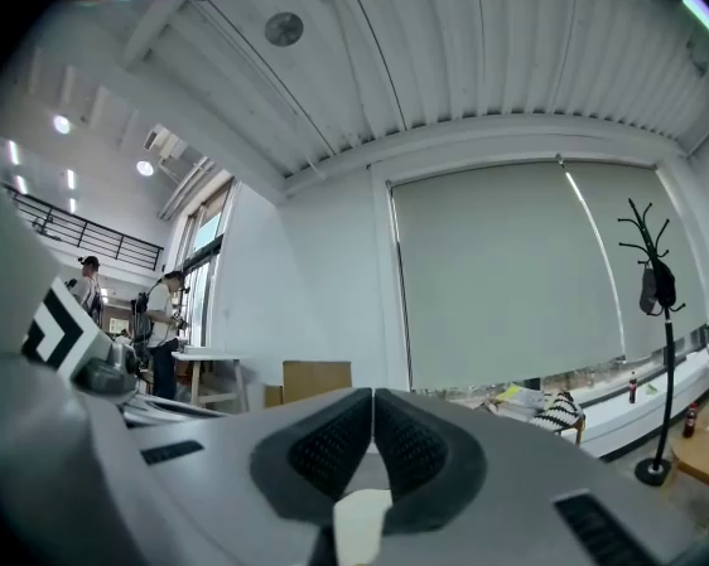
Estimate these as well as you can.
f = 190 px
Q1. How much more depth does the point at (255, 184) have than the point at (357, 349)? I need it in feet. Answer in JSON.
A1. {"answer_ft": 1.6}

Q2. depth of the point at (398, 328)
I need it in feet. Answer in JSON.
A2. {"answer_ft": 3.9}

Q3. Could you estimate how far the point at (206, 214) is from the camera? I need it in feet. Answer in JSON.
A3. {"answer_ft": 13.8}

